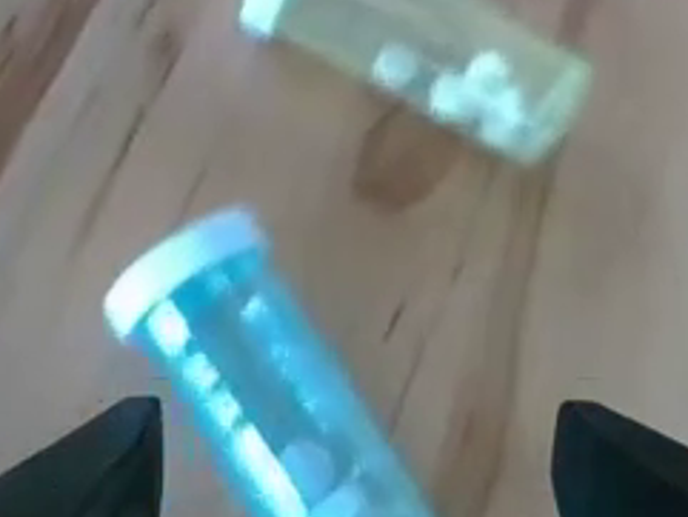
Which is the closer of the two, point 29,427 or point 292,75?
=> point 29,427
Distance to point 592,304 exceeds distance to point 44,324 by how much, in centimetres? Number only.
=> 2.9
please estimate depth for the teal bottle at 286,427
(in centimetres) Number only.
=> 13.9
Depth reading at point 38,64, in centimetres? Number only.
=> 16.4
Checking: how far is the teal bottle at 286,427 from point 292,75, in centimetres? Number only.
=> 7.2
